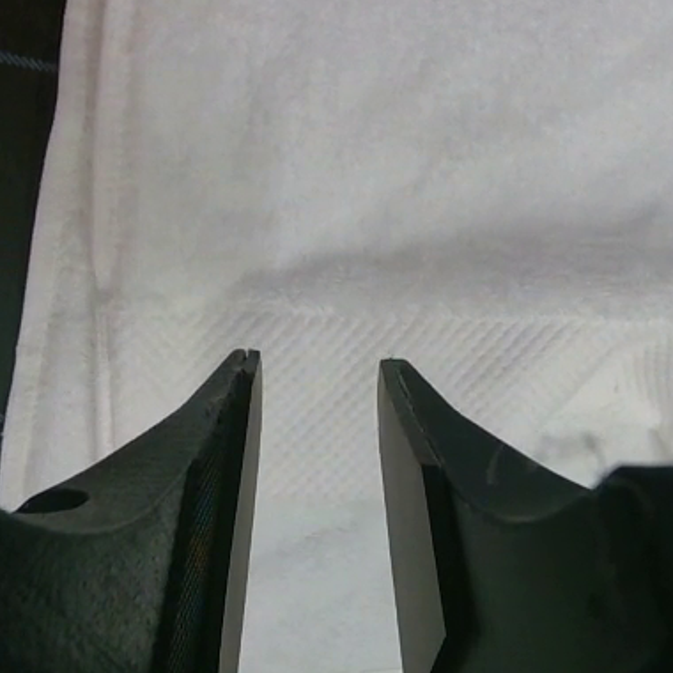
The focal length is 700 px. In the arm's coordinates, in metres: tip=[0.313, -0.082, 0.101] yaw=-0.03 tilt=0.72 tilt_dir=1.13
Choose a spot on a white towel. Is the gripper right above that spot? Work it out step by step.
White towel: at (535, 128)
Going straight down, the gripper lands at: (231, 284)
Error right in the image ≈ 0.114 m
Error up in the image ≈ 0.050 m
Image right, in the arm's axes = (cos(yaw), sin(yaw)) = (cos(-0.03), sin(-0.03)) = (1.000, -0.030)
Image up, in the arm's axes = (-sin(yaw), cos(yaw)) = (0.030, 1.000)
Move = error right * image right + error up * image up = 0.114 * (1.000, -0.030) + 0.050 * (0.030, 1.000) = (0.116, 0.047) m
Target = tip + move = (0.313, -0.082) + (0.116, 0.047) = (0.429, -0.035) m
Distance to move = sqrt(0.116^2 + 0.047^2) = 0.125 m
Lined up (within 0.02 m)? 0.125 >= 0.02, so no
